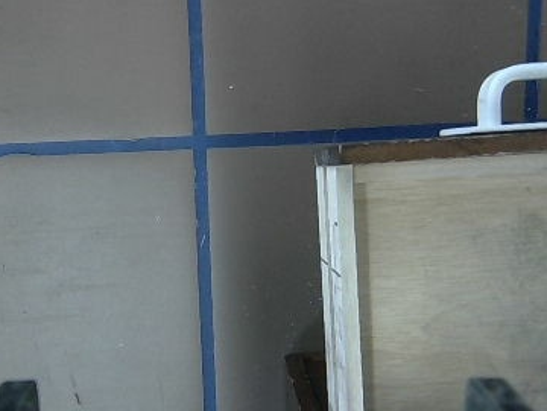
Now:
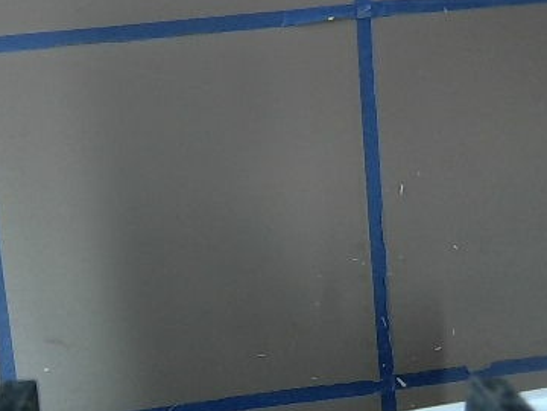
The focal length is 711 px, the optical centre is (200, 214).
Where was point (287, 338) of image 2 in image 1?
[444, 76]
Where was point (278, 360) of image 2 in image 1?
[434, 95]
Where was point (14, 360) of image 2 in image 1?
[204, 76]
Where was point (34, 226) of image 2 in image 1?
out of view
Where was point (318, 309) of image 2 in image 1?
[474, 52]
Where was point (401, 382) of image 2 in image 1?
hidden
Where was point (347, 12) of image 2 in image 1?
out of view
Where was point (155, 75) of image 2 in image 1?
out of view
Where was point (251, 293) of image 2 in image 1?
[416, 32]
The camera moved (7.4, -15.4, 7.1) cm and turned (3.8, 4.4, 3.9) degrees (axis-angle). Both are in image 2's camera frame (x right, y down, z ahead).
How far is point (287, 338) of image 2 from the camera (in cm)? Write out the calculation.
Same point in image 1: (444, 76)
Lens distortion: small
Corrected for the turn = (444, 76) rotated by (-3.8, -4.4, -3.9) degrees = (374, 113)
Disparity in y = 113 - 338 = -225 px
Pixels from centre = 113 - 214 = -101 px
Depth = (focal length · move down - pixels from centre · move ahead) / disparity = (711 · (-15.4) - (-101) · 7.1) / (-225) = (-10949.4 - (-717.1)) / (-225) = -10232.3 / (-225) = 45.5 cm
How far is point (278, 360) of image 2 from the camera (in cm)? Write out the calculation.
Same point in image 1: (434, 95)
Lens distortion: small
Corrected for the turn = (434, 95) rotated by (-3.8, -4.4, -3.9) degrees = (366, 132)
Disparity in y = 132 - 360 = -228 px
Pixels from centre = 132 - 214 = -82 px
Depth = (focal length · move down - pixels from centre · move ahead) / disparity = (711 · (-15.4) - (-82) · 7.1) / (-228) = (-10949.4 - (-582.2)) / (-228) = -10367.2 / (-228) = 45.5 cm
